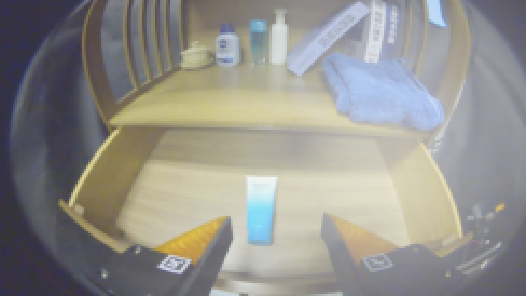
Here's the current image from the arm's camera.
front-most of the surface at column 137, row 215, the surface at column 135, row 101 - the surface at column 137, row 215
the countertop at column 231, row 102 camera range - 10 inches
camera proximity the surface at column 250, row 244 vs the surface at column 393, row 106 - the surface at column 393, row 106
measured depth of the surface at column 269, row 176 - 11 inches
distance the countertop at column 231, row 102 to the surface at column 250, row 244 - 9 inches
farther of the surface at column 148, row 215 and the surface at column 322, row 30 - the surface at column 322, row 30
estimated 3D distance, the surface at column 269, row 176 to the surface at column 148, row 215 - 9 inches
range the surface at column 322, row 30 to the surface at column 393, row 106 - 9 inches
